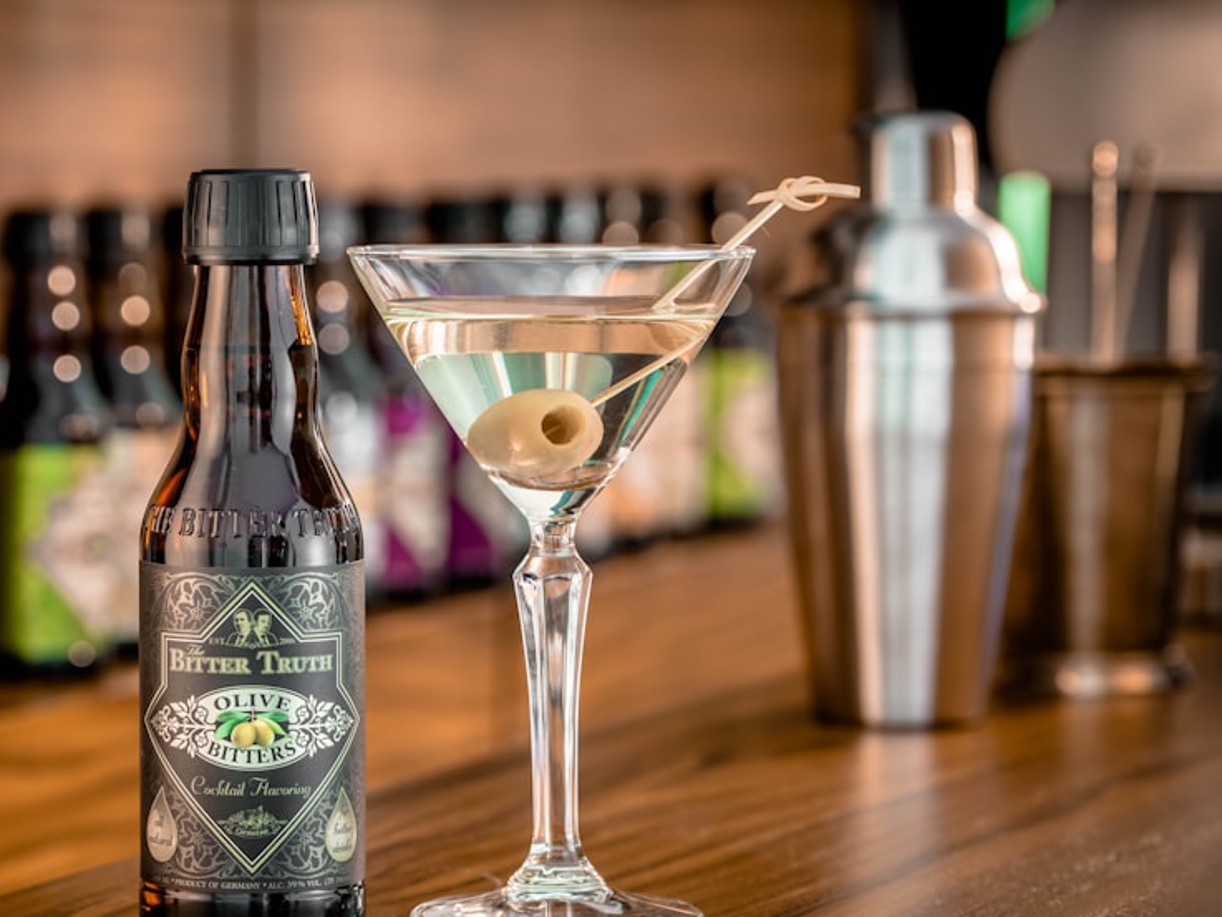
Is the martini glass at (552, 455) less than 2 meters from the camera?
yep

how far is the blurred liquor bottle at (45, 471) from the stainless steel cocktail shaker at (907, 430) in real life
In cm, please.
45.1

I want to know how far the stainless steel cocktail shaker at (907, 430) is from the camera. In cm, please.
114.7

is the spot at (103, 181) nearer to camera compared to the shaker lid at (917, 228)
nope

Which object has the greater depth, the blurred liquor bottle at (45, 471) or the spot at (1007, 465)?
blurred liquor bottle at (45, 471)

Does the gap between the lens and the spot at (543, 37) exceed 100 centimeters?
yep

